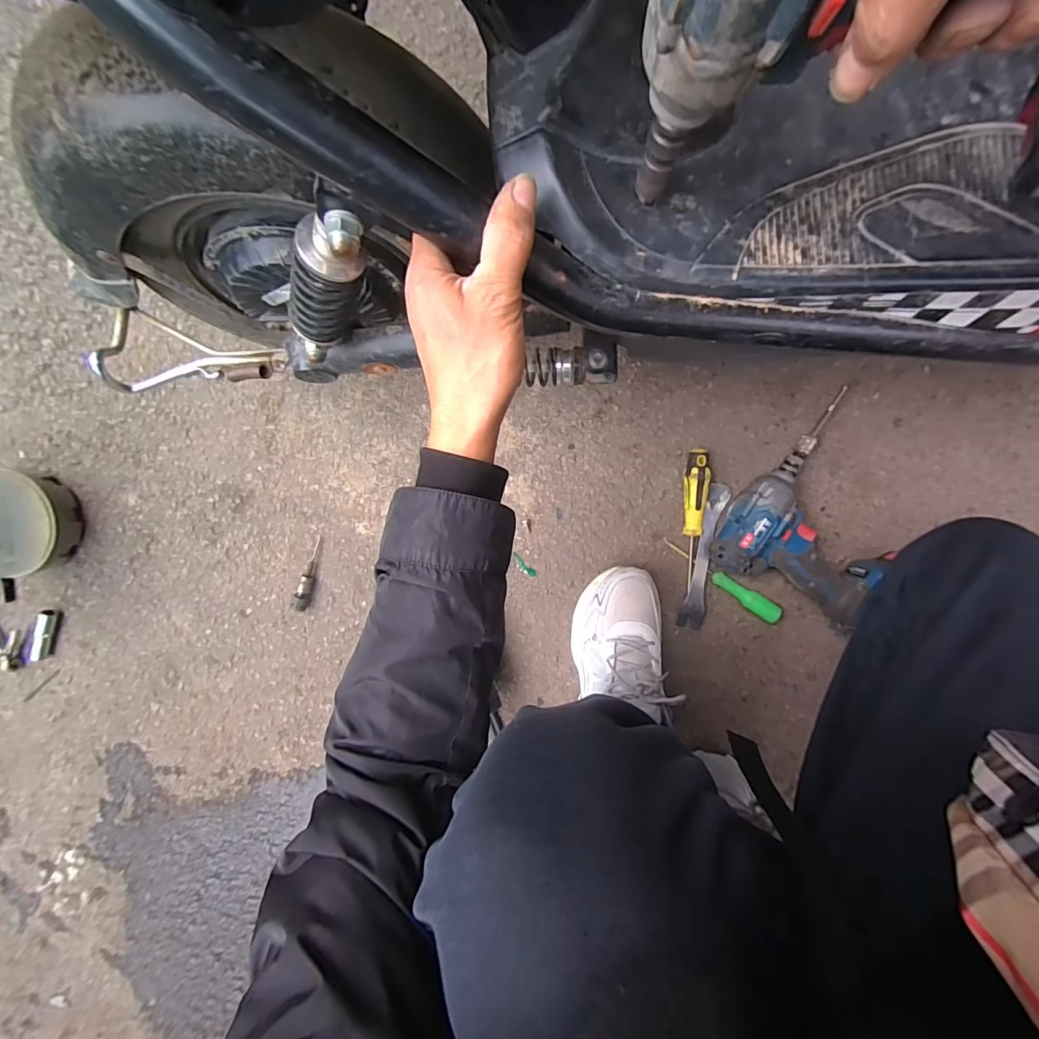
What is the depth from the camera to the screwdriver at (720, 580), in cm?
60.4
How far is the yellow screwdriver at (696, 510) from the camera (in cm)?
59.8
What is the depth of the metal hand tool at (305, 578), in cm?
65.0
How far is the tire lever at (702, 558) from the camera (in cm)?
61.2
